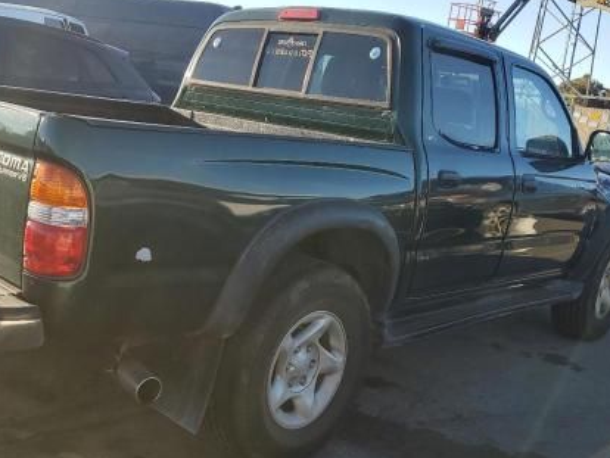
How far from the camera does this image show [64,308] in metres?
2.50

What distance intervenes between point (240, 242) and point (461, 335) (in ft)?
10.7

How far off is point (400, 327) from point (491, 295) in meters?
1.03

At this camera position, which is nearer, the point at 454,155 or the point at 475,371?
the point at 454,155

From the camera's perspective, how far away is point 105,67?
792cm

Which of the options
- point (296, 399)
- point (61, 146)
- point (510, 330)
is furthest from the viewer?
point (510, 330)

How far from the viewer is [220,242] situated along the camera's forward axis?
2841 millimetres

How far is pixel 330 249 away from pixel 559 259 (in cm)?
239

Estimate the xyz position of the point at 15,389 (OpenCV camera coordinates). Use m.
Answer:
(-1.43, 0.79, 3.77)

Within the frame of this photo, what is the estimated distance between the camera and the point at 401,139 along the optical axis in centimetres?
385

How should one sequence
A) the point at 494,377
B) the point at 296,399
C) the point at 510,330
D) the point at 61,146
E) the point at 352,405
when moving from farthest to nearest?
the point at 510,330
the point at 494,377
the point at 352,405
the point at 296,399
the point at 61,146

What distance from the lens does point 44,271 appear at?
2511 mm

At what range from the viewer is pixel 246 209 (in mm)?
2927

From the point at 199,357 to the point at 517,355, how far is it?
3.16 meters

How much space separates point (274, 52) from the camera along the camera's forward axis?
455 centimetres

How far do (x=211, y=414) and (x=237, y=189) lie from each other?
98cm

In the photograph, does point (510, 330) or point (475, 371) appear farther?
point (510, 330)

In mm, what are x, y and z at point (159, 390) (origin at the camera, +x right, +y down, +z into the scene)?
(-543, 607, 2887)

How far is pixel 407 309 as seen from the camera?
13.2 feet

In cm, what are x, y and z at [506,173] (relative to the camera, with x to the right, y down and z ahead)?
(113, -31, 450)

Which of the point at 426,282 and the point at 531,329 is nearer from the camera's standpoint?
the point at 426,282

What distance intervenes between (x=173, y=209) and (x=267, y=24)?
2291mm

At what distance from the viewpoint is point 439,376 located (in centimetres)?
484
